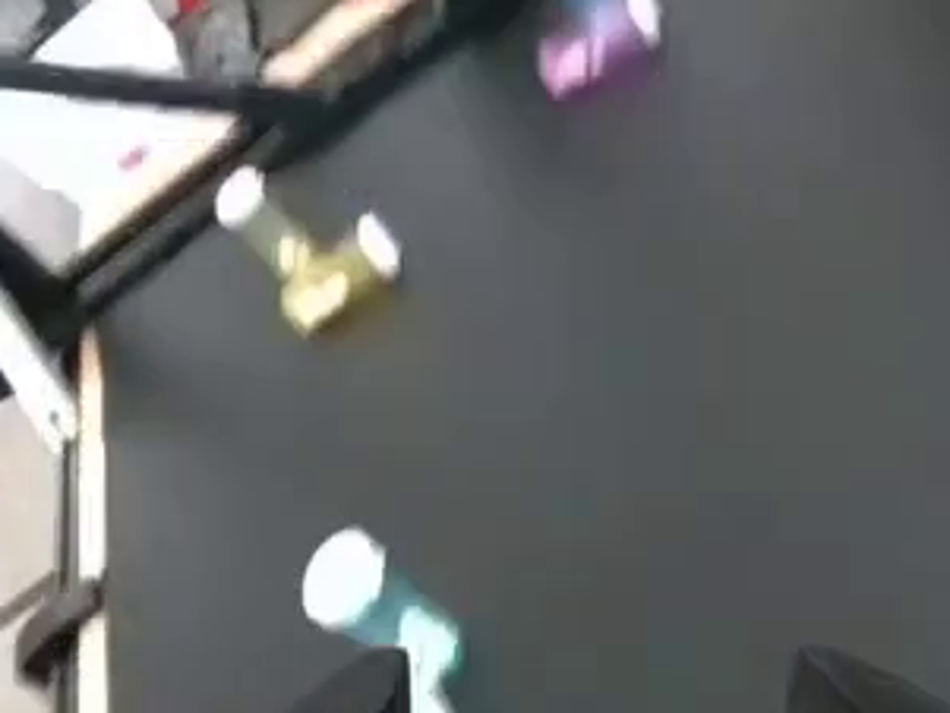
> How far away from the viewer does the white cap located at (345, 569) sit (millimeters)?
332 millimeters.
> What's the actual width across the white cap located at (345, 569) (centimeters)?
3.3 centimeters.
